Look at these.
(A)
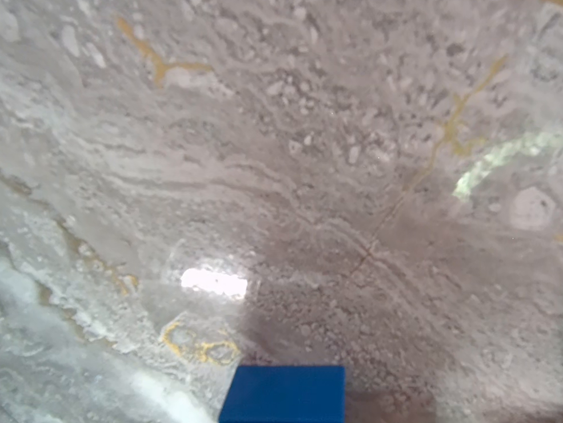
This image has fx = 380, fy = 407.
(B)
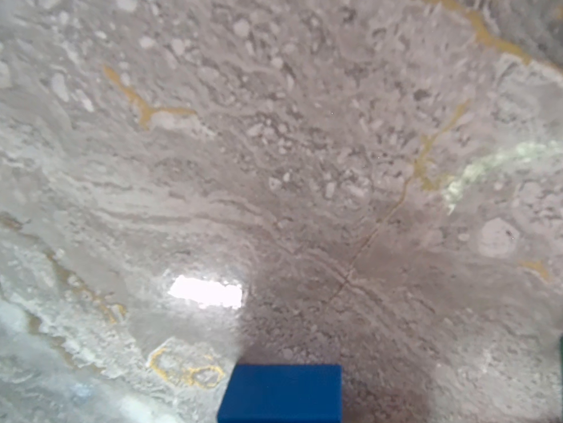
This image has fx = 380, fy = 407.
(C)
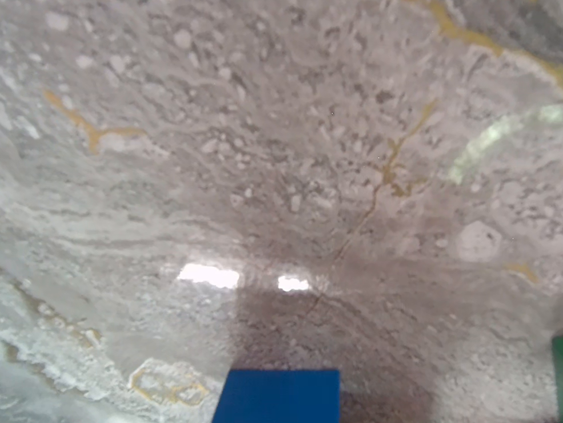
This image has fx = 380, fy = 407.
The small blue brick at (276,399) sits 9.9 cm from the camera.
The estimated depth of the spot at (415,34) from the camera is 7.5 cm.
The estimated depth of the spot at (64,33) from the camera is 8.6 cm.
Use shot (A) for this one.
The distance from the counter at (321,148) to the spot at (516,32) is 4.6 cm.
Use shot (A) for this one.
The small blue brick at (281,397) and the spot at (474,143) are 7.6 cm apart.
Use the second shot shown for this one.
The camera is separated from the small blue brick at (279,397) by 10.0 cm.
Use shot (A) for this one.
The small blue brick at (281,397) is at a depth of 10.0 cm.
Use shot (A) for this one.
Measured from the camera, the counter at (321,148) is 9.0 cm away.
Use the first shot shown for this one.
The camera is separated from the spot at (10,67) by 9.7 cm.
